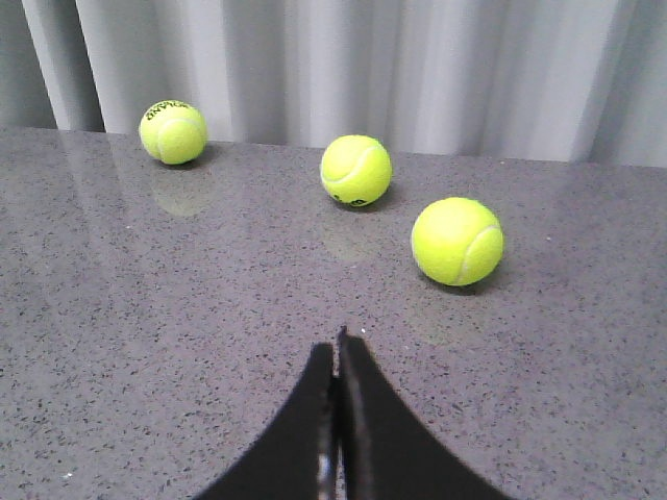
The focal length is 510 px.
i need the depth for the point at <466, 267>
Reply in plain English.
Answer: Seen from the camera, the point at <466, 267> lies at a depth of 36.4 cm.
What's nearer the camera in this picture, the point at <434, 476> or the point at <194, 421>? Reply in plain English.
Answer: Of the point at <434, 476> and the point at <194, 421>, the one in front from the camera's view is the point at <434, 476>.
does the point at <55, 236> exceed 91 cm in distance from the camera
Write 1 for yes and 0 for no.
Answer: 0
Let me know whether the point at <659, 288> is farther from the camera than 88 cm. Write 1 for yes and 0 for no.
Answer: 0
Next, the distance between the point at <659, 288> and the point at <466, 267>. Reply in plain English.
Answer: The direct distance between the point at <659, 288> and the point at <466, 267> works out to 16.1 cm.
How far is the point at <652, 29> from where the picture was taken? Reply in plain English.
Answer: The distance from the camera to the point at <652, 29> is 53.7 cm.
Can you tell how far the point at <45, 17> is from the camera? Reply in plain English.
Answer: Measured from the camera, the point at <45, 17> is 57.7 cm away.
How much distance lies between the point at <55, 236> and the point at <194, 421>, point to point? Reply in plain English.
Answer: distance from the point at <55, 236> to the point at <194, 421> is roughly 24.4 cm
